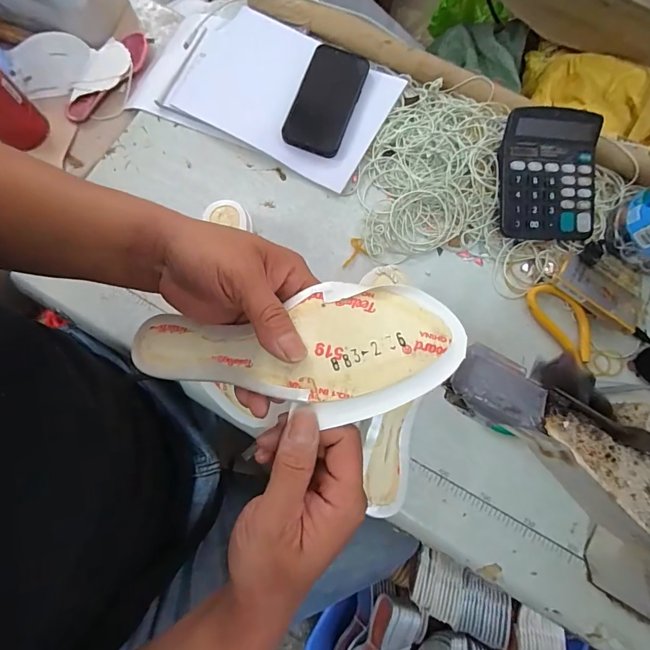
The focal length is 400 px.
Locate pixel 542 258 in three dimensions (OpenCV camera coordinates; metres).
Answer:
(0.262, -0.080, 0.479)

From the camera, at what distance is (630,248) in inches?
17.97

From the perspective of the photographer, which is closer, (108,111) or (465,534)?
(465,534)

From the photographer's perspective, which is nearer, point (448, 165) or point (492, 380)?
point (492, 380)

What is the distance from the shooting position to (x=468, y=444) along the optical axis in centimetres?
43.5

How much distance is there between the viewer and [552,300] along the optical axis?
466mm

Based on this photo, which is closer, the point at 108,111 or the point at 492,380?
the point at 492,380

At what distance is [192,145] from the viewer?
1.716 feet

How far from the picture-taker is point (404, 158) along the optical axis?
0.50 m

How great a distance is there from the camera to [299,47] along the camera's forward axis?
1.711 feet

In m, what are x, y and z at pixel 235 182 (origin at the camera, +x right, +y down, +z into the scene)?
(-0.115, -0.184, 0.513)

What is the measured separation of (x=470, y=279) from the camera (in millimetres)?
479

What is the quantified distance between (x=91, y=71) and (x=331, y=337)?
57.9cm

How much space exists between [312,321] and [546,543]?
363 mm

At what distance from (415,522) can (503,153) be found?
1.386ft

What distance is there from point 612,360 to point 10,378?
1.913 feet

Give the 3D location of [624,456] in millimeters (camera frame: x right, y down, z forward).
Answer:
(195, 86, 259)

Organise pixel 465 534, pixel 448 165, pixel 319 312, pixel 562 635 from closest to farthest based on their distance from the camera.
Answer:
pixel 319 312
pixel 465 534
pixel 448 165
pixel 562 635

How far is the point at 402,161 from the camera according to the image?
19.55 inches

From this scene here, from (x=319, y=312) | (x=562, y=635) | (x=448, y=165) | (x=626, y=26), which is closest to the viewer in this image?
(x=319, y=312)

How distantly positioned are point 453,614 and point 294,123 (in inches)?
38.83

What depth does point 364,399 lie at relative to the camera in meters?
0.25

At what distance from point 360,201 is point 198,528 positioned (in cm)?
43.1
